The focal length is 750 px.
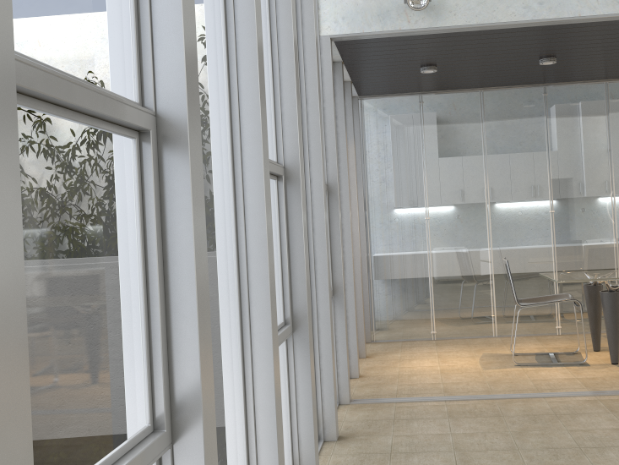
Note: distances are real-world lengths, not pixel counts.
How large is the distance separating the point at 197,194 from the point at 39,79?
0.65 meters

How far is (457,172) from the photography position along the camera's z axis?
8.05 meters

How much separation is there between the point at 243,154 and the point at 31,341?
156 centimetres

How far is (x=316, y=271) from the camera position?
458cm

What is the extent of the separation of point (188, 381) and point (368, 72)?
17.6 feet

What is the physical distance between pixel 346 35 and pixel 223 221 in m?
3.22

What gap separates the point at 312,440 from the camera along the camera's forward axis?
3.67 metres

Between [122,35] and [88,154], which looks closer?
[88,154]

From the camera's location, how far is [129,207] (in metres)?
1.76

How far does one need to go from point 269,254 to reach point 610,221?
20.0 ft

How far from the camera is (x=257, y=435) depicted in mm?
2774

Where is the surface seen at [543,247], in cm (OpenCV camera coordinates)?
(251, 16, 792)

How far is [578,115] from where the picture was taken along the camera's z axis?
7.86 m

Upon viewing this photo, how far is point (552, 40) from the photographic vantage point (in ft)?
19.3

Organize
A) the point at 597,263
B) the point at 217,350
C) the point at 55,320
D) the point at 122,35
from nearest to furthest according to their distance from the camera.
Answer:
the point at 55,320
the point at 122,35
the point at 217,350
the point at 597,263

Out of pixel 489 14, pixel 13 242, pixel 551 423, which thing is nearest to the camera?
pixel 13 242

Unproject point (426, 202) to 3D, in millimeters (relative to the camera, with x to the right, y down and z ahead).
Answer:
(1267, -326, 8075)

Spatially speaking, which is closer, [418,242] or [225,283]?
[225,283]

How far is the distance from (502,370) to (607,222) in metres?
2.54

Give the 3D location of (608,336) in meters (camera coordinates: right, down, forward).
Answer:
(2.54, 0.89, 6.25)

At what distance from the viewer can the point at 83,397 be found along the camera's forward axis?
1.48 m

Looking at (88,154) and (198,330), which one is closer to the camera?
(88,154)

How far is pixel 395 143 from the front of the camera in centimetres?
814
